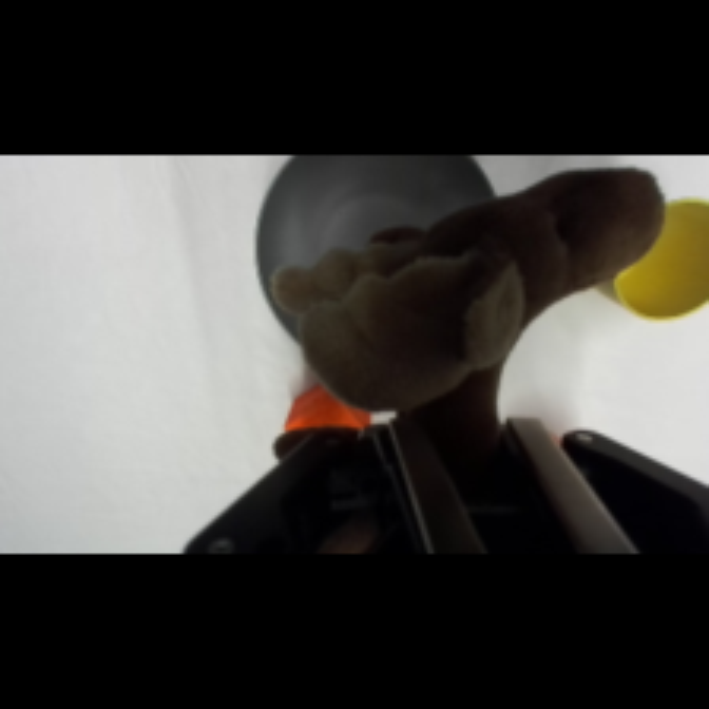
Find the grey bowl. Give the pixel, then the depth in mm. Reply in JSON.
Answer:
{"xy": [340, 197], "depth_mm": 309}

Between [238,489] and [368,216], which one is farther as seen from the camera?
[238,489]

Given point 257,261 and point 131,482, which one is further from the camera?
point 131,482

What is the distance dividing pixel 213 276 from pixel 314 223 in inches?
3.95

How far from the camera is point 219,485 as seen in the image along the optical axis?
1.319 ft

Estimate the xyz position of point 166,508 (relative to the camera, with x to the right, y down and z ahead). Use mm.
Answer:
(-204, 161, 412)

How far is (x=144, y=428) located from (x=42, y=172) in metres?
0.236

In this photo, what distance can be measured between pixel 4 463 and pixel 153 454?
15.8 centimetres

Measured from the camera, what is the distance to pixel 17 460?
39.6 cm

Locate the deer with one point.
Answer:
[460,286]

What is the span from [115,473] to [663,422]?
1.804ft

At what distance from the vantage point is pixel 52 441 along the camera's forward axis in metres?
0.388

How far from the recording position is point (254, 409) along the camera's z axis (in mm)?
373

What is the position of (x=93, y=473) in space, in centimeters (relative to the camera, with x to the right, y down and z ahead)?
(-27.4, 11.9, 40.0)

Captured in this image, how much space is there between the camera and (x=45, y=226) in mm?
322

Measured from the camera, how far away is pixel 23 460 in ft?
1.299

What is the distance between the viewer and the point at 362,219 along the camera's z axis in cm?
31.3

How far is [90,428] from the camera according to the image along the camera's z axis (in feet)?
1.257
